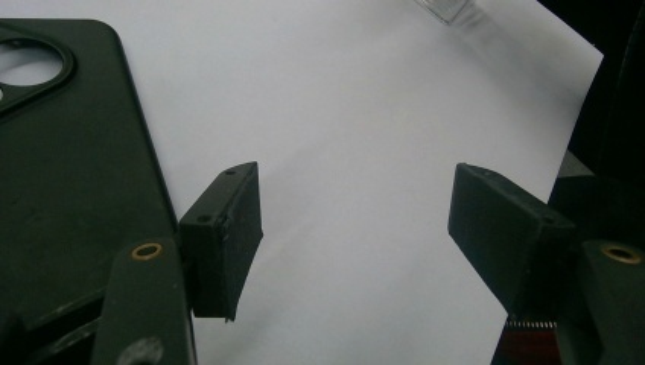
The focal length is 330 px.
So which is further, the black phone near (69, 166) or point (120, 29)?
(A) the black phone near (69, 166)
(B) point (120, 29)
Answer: B
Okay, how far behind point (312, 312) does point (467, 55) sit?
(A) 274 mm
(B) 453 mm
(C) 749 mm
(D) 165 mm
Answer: D
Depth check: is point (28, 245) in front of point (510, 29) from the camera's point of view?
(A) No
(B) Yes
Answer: B
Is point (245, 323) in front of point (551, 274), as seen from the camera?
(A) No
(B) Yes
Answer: A
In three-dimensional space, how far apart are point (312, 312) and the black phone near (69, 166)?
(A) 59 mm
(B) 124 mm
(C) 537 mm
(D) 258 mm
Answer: B
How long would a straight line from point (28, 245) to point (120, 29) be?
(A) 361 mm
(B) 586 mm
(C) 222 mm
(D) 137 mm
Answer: D
